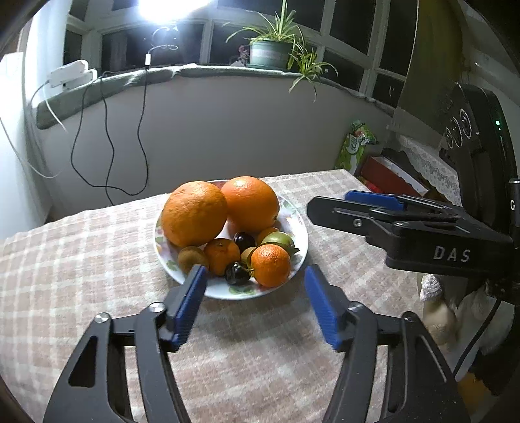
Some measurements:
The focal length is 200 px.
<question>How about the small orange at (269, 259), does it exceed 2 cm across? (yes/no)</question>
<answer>Yes.</answer>
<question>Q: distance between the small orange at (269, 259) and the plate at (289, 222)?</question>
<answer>About 9.7 cm.</answer>
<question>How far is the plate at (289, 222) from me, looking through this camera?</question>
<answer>About 25.0 cm.</answer>
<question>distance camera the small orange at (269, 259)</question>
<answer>About 16.2 cm.</answer>
